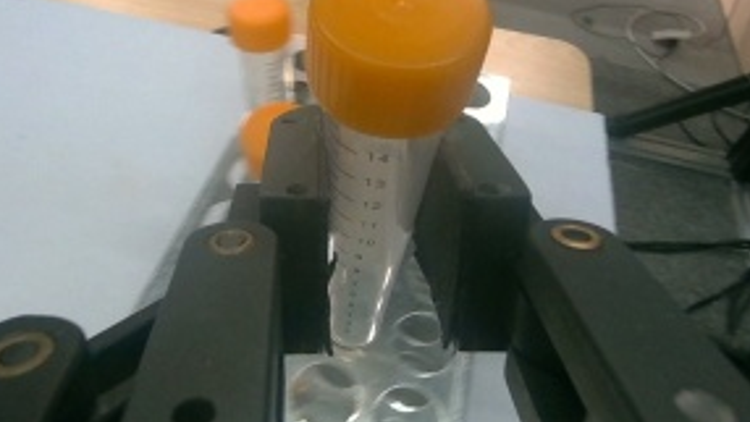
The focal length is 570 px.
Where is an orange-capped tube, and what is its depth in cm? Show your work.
Position in the image: (258, 14)
Opposite edges: (237, 48), (287, 48)
Size in pixels = 287 − 237 = 50 px
Physical size ≈ 1.6 cm
Depth = focal length × physical size ÷ size in pixels = 570 × 1.6 ÷ 50 = 18.2 cm
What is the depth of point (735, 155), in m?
1.273
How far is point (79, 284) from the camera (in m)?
0.255
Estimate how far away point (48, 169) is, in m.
0.298
